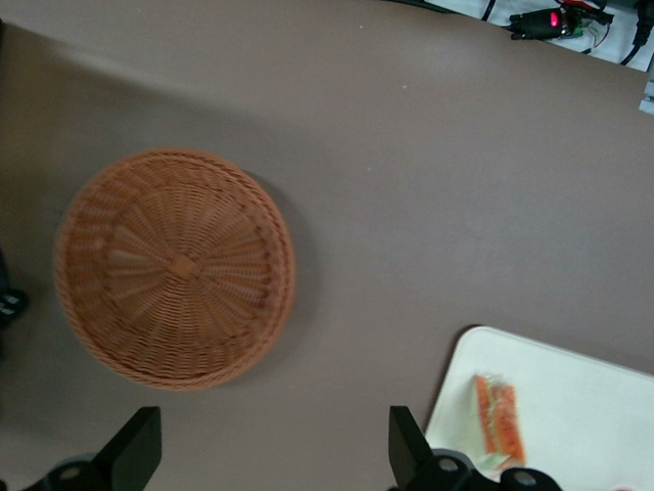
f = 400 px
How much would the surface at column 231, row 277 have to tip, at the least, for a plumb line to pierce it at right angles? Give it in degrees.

around 1 deg

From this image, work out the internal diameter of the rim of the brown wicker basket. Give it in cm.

around 27.5 centimetres

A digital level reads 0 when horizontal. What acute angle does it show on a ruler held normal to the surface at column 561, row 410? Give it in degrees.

around 90 deg

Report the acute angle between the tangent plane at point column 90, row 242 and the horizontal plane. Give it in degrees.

around 51 deg

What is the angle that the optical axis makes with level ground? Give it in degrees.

around 86 deg

